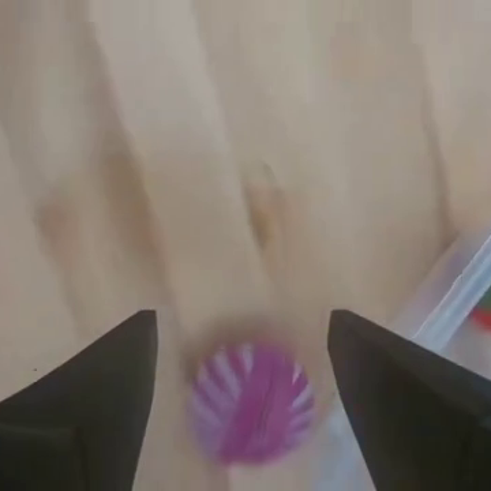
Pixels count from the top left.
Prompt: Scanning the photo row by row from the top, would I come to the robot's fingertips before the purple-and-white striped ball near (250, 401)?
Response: Yes

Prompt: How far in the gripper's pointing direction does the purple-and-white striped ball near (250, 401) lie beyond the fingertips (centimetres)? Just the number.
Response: 5.3

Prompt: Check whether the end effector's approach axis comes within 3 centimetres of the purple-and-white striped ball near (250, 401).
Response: No

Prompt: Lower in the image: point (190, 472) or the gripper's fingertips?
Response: Point (190, 472)

